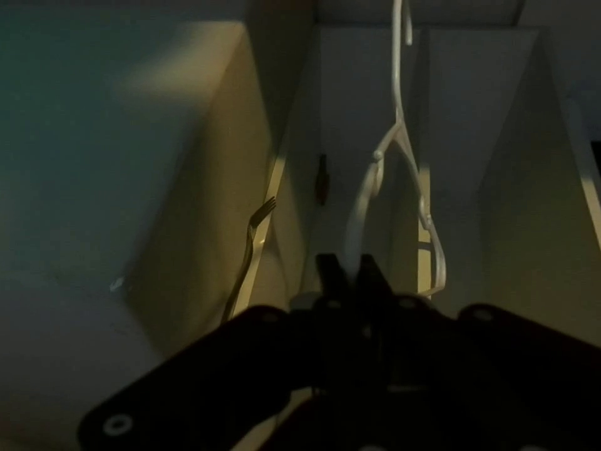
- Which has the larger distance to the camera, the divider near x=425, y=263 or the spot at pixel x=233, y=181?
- the divider near x=425, y=263
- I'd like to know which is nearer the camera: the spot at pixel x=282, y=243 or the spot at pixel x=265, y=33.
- The spot at pixel x=265, y=33 is closest.
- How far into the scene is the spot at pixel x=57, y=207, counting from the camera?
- It's roughly 27.0cm from the lens.
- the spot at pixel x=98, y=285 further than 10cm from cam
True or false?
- true
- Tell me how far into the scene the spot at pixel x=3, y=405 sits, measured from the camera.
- It's about 52.2cm away.
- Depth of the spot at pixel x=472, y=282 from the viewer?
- It's about 98.2cm away.
